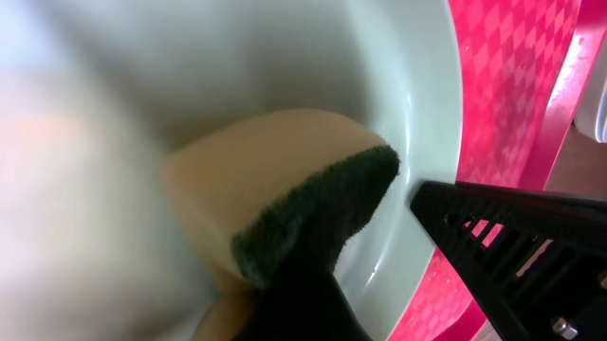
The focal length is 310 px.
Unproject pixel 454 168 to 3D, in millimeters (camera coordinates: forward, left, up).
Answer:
(122, -60, 1)

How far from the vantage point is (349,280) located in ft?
0.444

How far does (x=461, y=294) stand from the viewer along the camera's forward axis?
0.807 feet

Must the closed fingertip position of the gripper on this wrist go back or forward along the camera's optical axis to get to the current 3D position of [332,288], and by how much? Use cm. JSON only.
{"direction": "back", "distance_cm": 2.0}

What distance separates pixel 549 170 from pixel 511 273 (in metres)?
0.176

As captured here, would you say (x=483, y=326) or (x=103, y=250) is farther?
(x=483, y=326)

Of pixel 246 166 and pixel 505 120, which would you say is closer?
pixel 246 166

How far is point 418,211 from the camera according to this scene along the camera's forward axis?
129 mm

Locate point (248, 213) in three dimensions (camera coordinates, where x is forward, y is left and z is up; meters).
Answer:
(0.076, 0.014, -0.011)

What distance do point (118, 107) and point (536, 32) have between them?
215 mm

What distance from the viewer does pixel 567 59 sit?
21.4cm

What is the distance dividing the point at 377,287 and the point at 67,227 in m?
0.121

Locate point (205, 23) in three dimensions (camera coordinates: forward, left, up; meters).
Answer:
(0.069, 0.022, 0.034)

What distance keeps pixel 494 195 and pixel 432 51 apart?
5.6 centimetres

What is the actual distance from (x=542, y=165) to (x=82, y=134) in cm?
28.9

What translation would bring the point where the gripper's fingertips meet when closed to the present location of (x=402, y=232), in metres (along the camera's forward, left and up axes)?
(0.044, -0.046, 0.006)

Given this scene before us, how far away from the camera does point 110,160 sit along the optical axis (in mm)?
67

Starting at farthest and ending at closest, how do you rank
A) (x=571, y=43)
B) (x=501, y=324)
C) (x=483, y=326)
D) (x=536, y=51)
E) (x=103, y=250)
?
(x=483, y=326) → (x=571, y=43) → (x=536, y=51) → (x=501, y=324) → (x=103, y=250)

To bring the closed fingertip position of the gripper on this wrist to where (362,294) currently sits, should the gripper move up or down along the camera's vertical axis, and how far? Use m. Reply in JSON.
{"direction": "down", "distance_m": 0.023}

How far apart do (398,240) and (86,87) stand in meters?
0.127

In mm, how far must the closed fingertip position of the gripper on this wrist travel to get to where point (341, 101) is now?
59

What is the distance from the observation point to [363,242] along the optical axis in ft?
0.437

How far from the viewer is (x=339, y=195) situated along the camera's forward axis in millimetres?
86

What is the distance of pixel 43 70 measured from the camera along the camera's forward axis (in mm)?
56

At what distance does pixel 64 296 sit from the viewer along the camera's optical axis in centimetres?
7.2

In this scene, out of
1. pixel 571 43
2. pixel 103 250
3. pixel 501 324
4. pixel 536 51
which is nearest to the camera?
pixel 103 250
